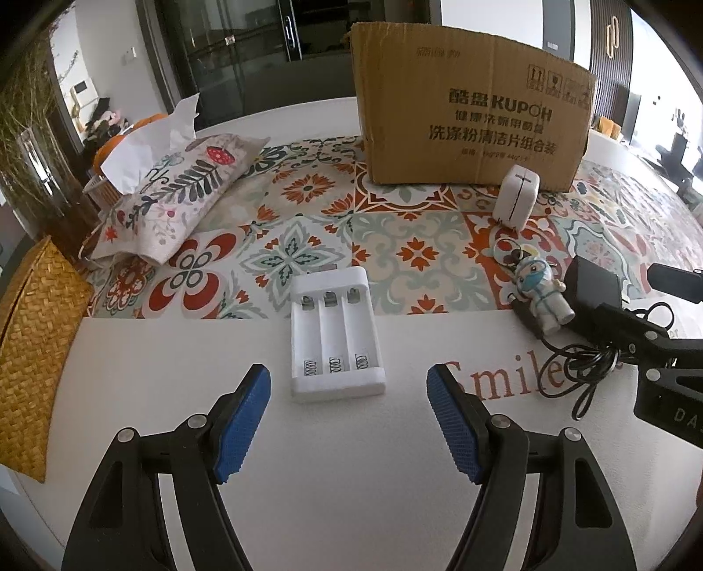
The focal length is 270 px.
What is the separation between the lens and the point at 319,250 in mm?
197

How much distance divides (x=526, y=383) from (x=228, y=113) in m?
1.84

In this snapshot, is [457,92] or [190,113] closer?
[457,92]

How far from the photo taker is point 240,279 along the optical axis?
189 millimetres

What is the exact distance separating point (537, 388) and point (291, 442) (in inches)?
5.37

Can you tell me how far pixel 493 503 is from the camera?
43 mm

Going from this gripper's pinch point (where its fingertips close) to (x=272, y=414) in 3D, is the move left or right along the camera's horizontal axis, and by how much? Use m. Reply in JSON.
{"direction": "left", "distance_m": 0.040}

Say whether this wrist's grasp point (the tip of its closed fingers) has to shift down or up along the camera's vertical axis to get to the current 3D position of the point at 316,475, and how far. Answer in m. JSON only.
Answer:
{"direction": "down", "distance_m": 0.051}

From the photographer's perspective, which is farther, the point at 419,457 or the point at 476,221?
the point at 476,221

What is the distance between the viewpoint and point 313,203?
0.23m

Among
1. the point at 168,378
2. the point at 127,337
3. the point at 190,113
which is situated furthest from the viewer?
the point at 190,113

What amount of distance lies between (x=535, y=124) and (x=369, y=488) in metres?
0.29

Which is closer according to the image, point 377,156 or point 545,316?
point 545,316

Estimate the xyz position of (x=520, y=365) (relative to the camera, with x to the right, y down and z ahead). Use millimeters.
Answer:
(98, 38, 128)

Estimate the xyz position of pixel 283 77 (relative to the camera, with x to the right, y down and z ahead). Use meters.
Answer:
(-0.167, -0.572, 0.508)

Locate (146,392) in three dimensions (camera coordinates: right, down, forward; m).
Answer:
(-0.141, 0.066, 0.141)

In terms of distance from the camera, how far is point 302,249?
200 millimetres

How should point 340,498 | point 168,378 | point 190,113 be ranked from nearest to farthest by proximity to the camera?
point 340,498, point 168,378, point 190,113

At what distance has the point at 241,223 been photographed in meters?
0.23

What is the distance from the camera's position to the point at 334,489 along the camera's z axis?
0.348ft

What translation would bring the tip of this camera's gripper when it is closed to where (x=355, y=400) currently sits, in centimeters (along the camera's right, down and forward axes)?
(0.4, 1.7, 0.1)

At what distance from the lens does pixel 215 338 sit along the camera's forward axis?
0.530 feet

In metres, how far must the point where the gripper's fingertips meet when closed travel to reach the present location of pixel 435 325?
0.06

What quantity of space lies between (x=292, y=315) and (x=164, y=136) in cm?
24.0

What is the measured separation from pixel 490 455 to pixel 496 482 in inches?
0.50

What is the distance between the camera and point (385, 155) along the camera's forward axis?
205 mm

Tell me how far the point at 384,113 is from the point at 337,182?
90 mm
